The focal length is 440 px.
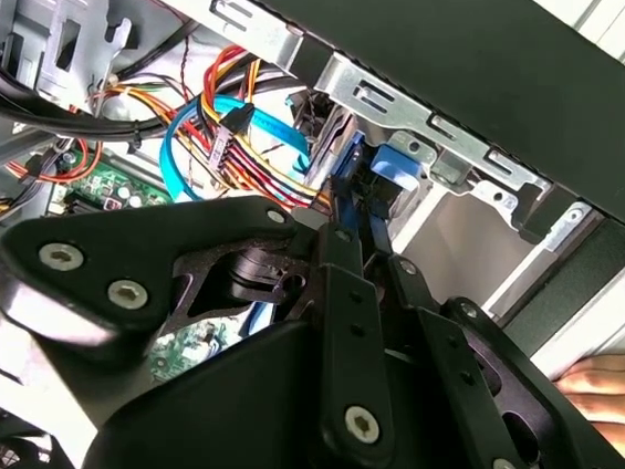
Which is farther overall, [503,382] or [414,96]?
[414,96]

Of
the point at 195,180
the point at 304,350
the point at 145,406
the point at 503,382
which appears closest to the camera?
the point at 145,406

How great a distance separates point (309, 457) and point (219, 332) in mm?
317

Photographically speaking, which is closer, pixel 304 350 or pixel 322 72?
pixel 304 350

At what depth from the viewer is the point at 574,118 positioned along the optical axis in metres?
0.125

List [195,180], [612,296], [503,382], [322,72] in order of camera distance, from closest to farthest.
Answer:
[503,382] → [322,72] → [195,180] → [612,296]

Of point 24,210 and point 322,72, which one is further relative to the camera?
point 24,210

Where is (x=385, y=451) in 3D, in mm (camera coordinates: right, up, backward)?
(10, -31, -61)

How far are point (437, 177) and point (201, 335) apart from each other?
10.92 inches

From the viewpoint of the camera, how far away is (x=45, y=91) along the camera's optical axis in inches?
9.57

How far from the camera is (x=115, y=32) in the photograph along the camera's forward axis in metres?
0.228

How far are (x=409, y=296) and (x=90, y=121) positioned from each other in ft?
0.678

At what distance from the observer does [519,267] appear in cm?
15.5

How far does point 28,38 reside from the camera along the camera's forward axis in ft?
0.906

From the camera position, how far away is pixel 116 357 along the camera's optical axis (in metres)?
0.069

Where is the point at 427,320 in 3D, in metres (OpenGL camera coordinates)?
(0.026, -0.019, -0.097)

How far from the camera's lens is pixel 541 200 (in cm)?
14.2

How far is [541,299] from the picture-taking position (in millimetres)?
152

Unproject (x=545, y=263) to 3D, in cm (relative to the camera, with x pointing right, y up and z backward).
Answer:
(8.2, -1.0, -15.1)

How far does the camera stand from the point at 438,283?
9.79 inches

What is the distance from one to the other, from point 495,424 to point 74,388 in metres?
0.069

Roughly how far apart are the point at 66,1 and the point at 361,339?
0.236m

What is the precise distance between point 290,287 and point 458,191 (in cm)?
7.5
